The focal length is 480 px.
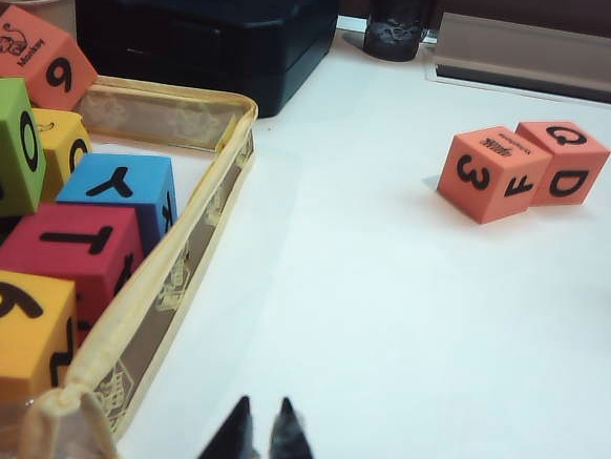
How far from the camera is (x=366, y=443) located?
21.5 centimetres

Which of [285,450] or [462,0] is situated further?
[462,0]

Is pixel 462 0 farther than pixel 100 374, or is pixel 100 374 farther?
pixel 462 0

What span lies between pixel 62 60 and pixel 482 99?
0.434 m

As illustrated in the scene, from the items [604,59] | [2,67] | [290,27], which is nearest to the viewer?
[2,67]

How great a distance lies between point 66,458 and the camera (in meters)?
0.194

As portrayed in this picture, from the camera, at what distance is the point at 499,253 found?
0.330 metres

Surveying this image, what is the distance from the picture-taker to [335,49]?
63.5 centimetres

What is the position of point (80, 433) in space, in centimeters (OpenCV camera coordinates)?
(-8.6, 7.7, 18.4)

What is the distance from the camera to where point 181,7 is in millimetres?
408

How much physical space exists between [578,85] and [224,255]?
573 mm

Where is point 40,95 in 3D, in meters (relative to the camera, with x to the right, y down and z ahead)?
(-0.189, -0.096, 0.343)

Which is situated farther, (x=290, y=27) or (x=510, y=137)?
(x=290, y=27)

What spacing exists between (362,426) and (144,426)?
0.320 ft

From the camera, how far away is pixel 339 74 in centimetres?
57.0

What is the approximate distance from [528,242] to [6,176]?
0.326 meters

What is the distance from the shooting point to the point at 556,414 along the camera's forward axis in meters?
0.235

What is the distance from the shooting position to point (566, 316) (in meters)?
0.288

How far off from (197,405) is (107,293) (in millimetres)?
66

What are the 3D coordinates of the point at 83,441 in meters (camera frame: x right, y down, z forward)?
(-0.086, 0.082, 0.188)

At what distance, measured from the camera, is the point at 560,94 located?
0.596 m

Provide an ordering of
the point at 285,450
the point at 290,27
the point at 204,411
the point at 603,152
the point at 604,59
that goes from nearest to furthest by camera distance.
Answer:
the point at 285,450, the point at 204,411, the point at 603,152, the point at 290,27, the point at 604,59

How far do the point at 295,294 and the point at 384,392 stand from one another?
0.077 m
